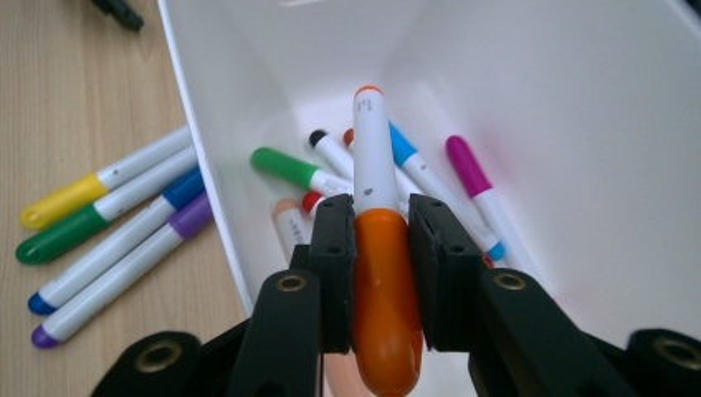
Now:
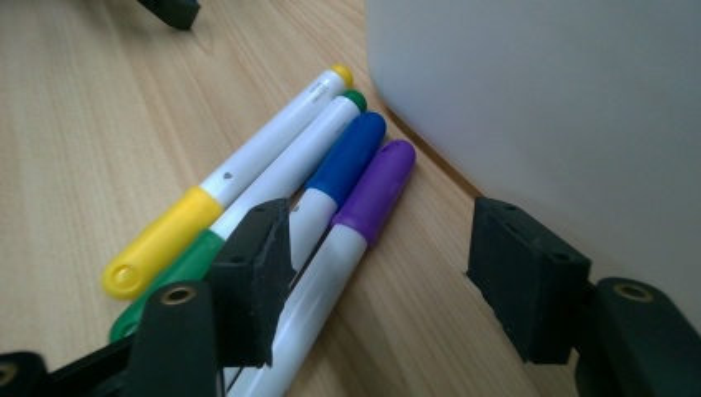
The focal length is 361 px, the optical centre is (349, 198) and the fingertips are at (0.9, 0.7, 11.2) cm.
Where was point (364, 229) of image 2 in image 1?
[181, 232]
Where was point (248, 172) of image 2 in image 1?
[129, 173]
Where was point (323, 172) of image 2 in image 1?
[172, 188]
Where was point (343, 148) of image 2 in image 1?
[192, 175]
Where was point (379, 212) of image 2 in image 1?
[195, 224]
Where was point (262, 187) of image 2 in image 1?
[133, 186]
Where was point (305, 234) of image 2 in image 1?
[147, 224]
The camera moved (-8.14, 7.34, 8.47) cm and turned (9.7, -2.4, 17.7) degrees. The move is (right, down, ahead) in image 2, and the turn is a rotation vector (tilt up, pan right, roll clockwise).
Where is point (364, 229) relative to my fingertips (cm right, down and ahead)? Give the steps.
Match in image 1: (181, 232)
Lens distortion: small
Corrected for the turn = (181, 232) rotated by (-9.7, 2.4, -17.7) degrees = (220, 342)
Shift in x = 220 - 364 = -144 px
Pixels from centre = 220 - 349 = -129 px
Depth = (focal length × move right - pixels from centre × move ahead) / shift = (361 × (-8.14) - (-129) × 8.47) / (-144) = (-2938.54 - (-1092.63)) / (-144) = -1845.91 / (-144) = 12.8 cm
Right of the camera = (x - centre x) × depth / focal length = (364 - 349) × 12.8 / 361 = 0.5 cm
Down from the camera = (y - centre y) × depth / focal length = (229 - 198) × 12.8 / 361 = 1.1 cm
From the fingertips = (right, down, depth) - fingertips = (0.5, 1.1, 12.8) - (0.9, 0.7, 11.2) = (-0.4, 0.4, 1.6) cm
If I closed now, would that point be between the fingertips? maybe
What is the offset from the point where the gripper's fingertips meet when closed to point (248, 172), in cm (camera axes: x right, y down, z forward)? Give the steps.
Match in image 1: (129, 173)
Lens distortion: small
Corrected for the turn = (129, 173) rotated by (-9.7, 2.4, -17.7) degrees = (157, 299)
Shift in y = 299 - 172 = 127 px
Pixels from centre = 299 - 198 = 101 px
Depth = (focal length × move down - pixels from centre × move ahead) / shift = (361 × 7.34 - 101 × 8.47) / 127 = (2649.74 - 855.47) / 127 = 1794.27 / 127 = 14.1 cm
Right of the camera = (x - centre x) × depth / focal length = (248 - 349) × 14.1 / 361 = -3.9 cm
Down from the camera = (y - centre y) × depth / focal length = (172 - 198) × 14.1 / 361 = -1.0 cm
From the fingertips = (right, down, depth) - fingertips = (-3.9, -1.0, 14.1) - (0.9, 0.7, 11.2) = (-4.8, -1.7, 2.9) cm
If I closed now, would that point be between the fingertips? no
